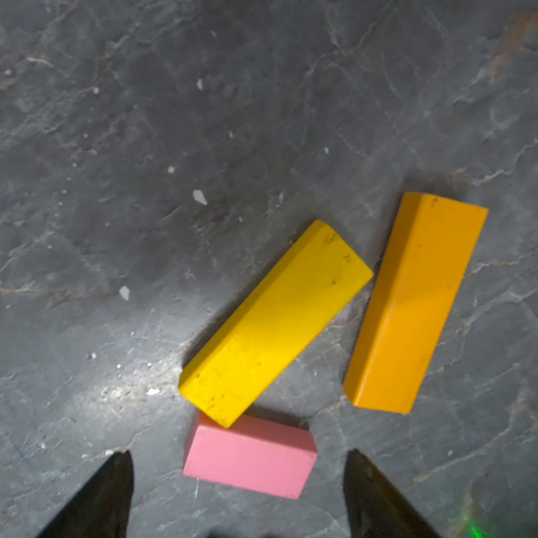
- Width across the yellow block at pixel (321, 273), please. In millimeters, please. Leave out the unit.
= 32
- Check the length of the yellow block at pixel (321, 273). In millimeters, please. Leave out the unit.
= 91
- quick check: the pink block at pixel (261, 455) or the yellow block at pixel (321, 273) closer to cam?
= yellow block
